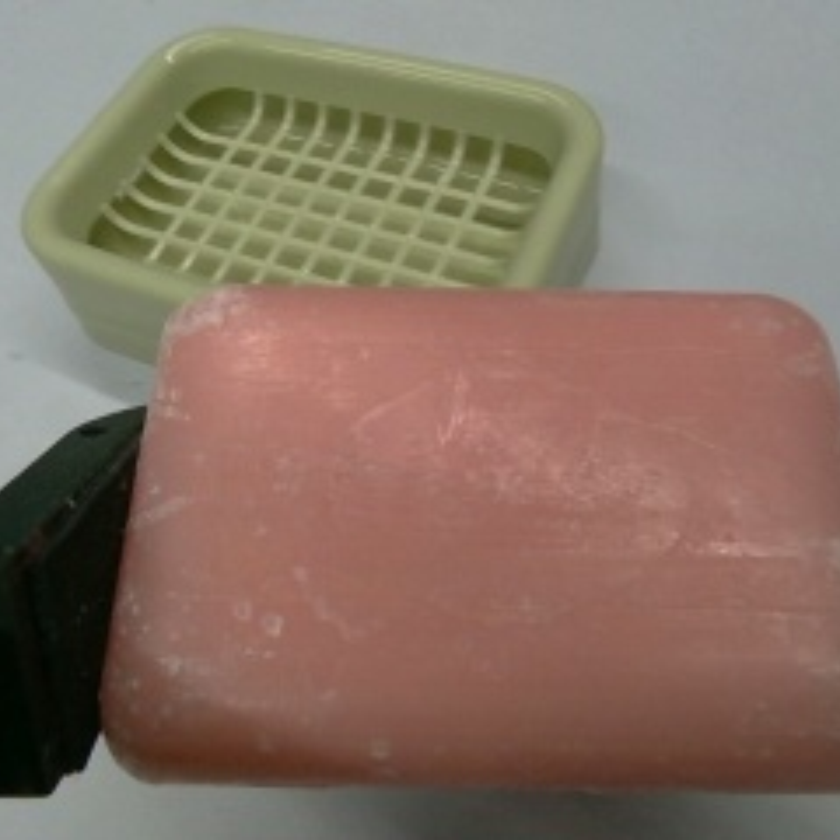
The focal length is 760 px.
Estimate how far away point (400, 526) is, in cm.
7.0
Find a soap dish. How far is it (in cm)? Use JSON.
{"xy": [316, 166], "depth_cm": 19.3}
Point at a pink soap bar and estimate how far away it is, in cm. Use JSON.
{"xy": [502, 526], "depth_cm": 7.0}
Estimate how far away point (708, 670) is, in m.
0.07
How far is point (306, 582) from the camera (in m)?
0.07
